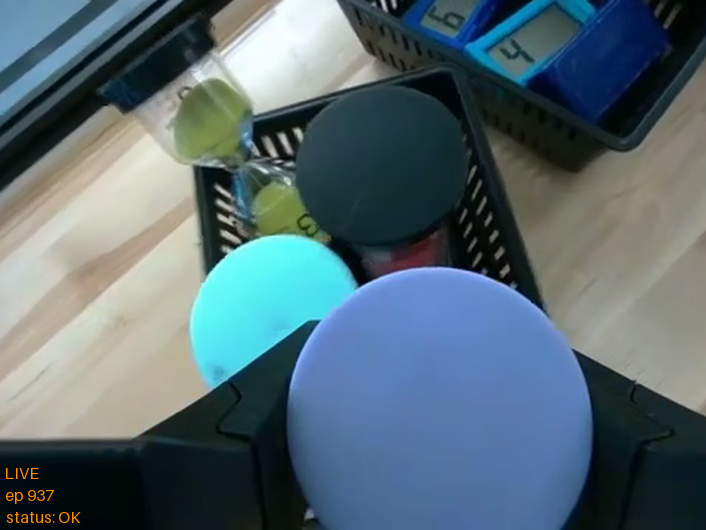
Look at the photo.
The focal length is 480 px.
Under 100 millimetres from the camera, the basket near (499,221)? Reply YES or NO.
NO

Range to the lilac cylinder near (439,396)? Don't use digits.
sixty-six millimetres

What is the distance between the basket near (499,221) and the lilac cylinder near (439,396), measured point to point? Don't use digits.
one hundred sixteen millimetres

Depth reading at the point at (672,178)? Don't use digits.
two hundred twelve millimetres

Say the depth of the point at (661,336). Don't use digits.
one hundred ninety-three millimetres

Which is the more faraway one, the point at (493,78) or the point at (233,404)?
the point at (493,78)

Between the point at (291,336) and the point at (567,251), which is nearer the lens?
the point at (291,336)

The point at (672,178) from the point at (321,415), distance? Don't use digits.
two hundred seventeen millimetres

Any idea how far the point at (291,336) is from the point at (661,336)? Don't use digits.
one hundred seventy-two millimetres

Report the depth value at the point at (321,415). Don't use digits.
sixty-eight millimetres

